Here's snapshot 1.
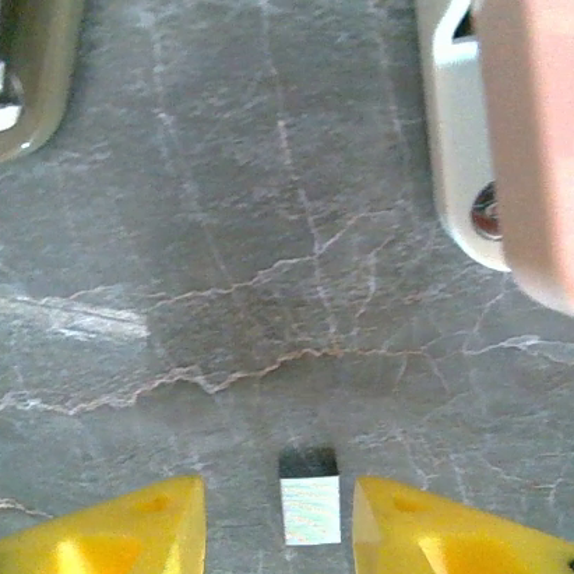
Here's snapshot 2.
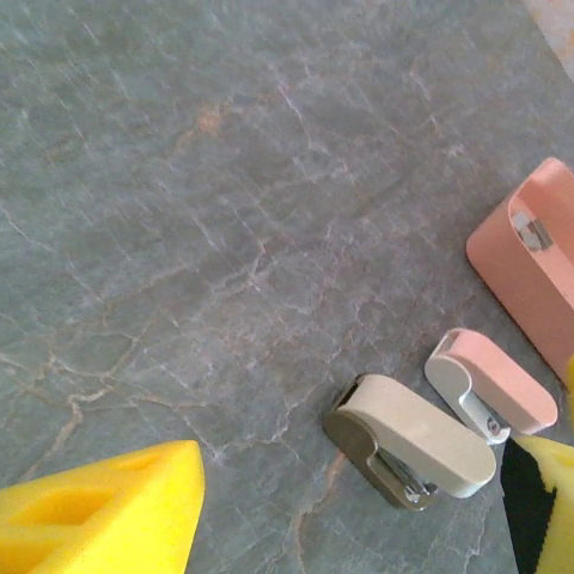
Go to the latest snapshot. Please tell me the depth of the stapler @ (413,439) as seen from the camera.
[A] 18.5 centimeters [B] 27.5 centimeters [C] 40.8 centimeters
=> [A]
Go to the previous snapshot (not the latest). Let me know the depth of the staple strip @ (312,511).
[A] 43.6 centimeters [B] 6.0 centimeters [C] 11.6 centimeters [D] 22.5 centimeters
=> [C]
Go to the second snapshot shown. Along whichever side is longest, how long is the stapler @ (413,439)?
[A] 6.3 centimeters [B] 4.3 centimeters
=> [A]
